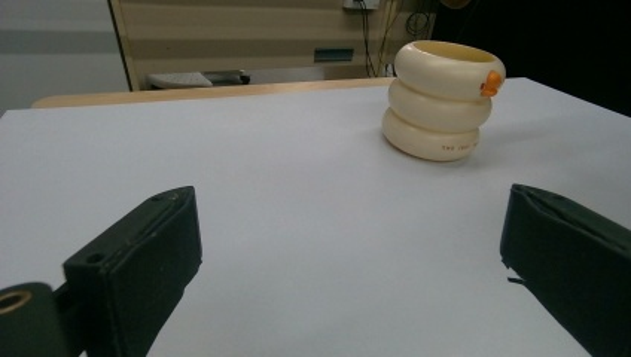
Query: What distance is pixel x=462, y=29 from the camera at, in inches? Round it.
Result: About 52 inches.
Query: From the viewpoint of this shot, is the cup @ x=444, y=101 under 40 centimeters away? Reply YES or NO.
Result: YES.
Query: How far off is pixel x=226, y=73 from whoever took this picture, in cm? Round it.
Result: About 205 centimeters.
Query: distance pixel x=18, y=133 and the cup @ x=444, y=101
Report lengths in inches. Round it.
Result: About 16 inches.
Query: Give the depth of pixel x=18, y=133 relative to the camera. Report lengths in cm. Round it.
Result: About 30 centimeters.
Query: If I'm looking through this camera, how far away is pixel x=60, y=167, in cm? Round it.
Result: About 26 centimeters.
